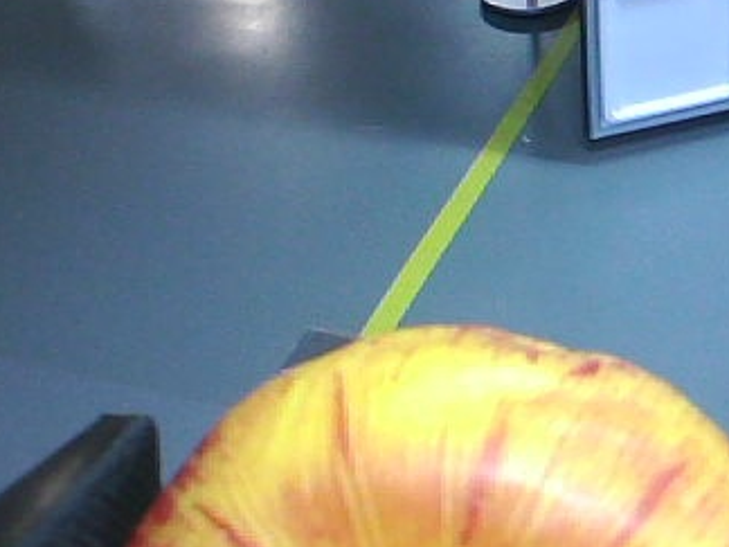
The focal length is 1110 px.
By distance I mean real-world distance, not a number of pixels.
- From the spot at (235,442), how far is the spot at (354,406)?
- ~1.2 cm
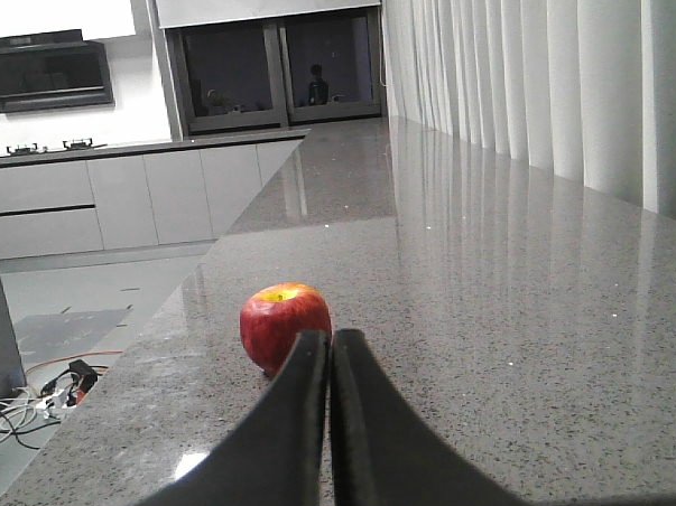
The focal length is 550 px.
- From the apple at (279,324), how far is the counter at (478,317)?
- ~19.8 cm
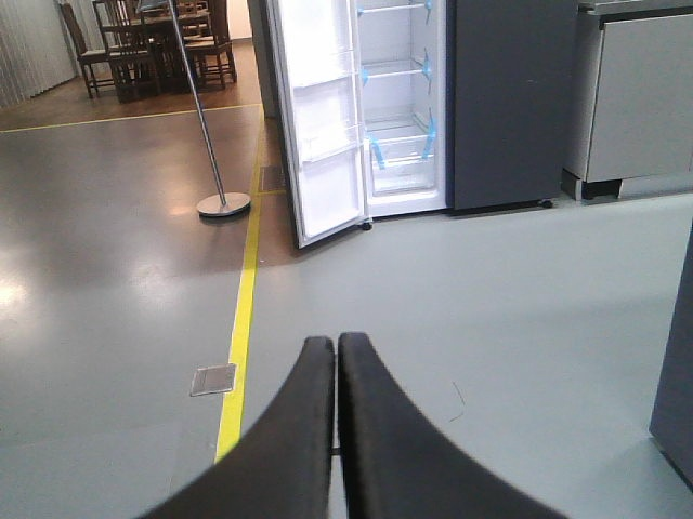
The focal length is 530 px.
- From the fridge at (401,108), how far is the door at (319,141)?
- ~74.3 cm
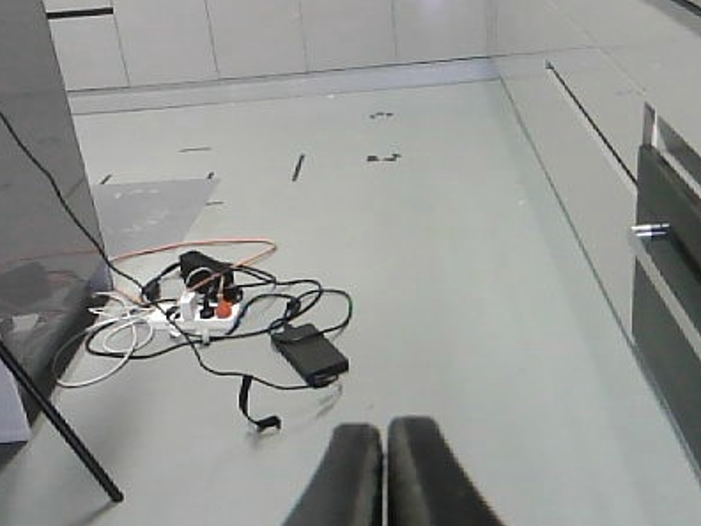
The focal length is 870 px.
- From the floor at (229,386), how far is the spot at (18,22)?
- ~86.6 cm
